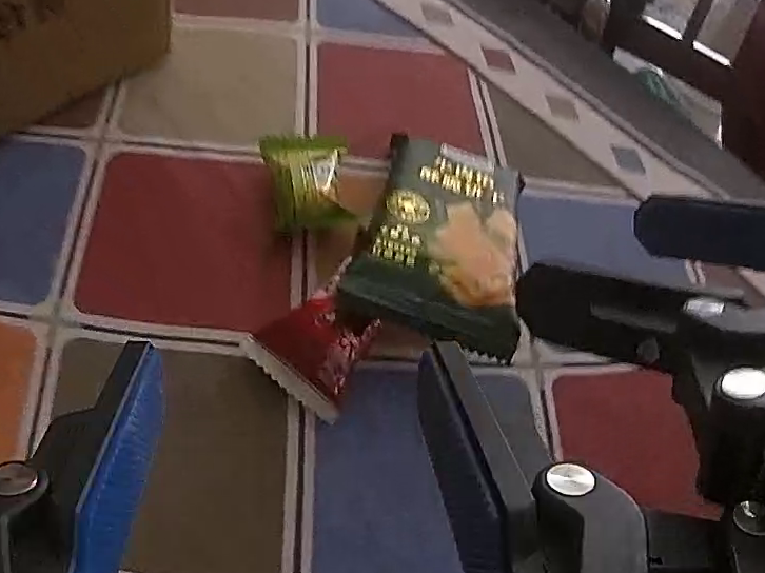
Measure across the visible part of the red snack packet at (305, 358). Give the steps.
Actual size ≈ 2.7 cm
Edge pixels: (283, 388), (340, 313)
Size in the image = √((340 - 283)² + (388 - 313)²) = 94 px
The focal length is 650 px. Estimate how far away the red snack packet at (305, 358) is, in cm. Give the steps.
Depth = focal length × actual size / size in the image = 650 × 2.7 / 94 = 18.7 cm
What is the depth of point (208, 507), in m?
0.16
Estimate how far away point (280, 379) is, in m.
0.18
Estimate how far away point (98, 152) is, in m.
0.23
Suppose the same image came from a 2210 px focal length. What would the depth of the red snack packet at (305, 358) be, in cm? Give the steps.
Depth = focal length × actual size / size in the image = 2210 × 2.7 / 94 = 63.5 cm
